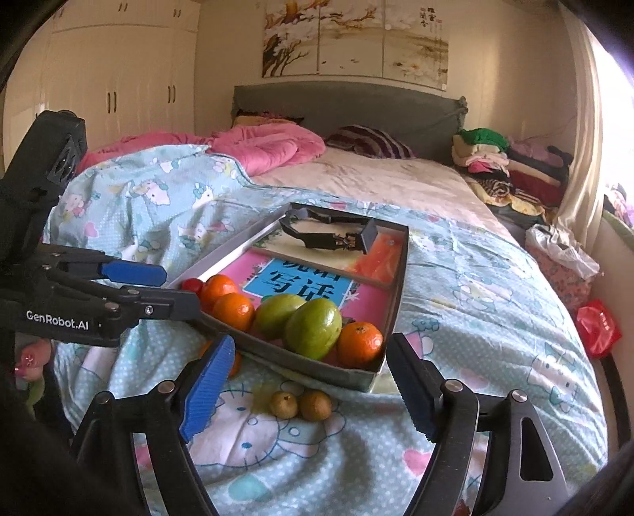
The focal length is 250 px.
To line the red tomato @ (194, 285) up horizontally with the green fruit @ (311, 332) in the image, which way should it not slide, right or left?
=> Left
A lid slides in horizontally and hides the red tomato @ (194, 285) only after hiding the green fruit @ (311, 332). From which side of the image does it enter: left or right?
=> Right
